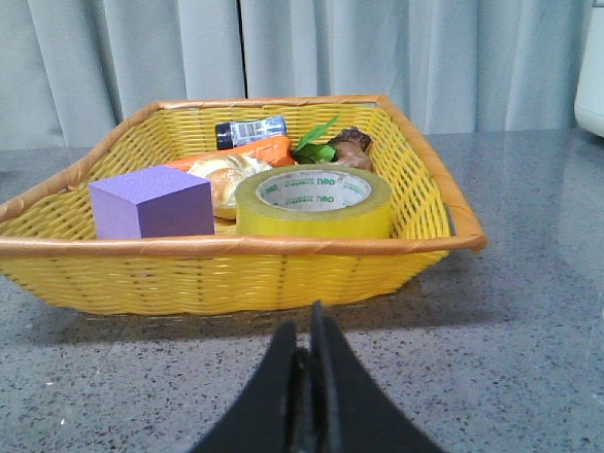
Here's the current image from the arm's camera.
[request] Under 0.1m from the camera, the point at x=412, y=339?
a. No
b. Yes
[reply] a
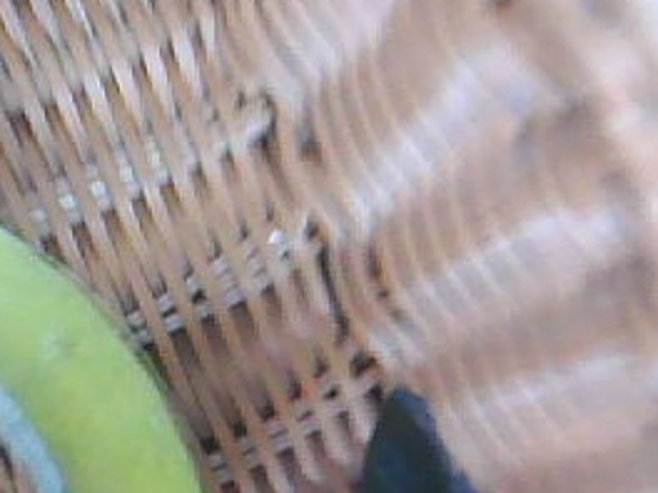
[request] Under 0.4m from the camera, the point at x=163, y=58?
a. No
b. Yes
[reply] b
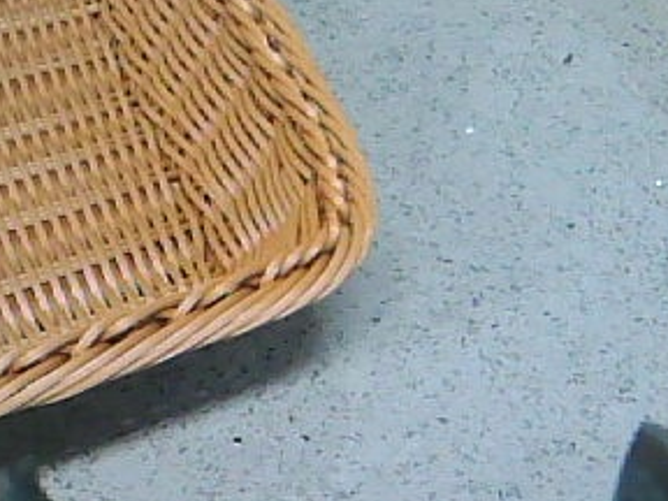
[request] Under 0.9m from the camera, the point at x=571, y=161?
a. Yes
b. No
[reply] a
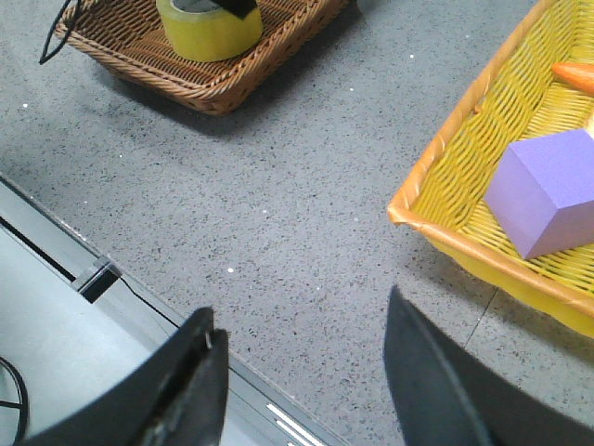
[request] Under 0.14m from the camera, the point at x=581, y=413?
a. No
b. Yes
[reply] a
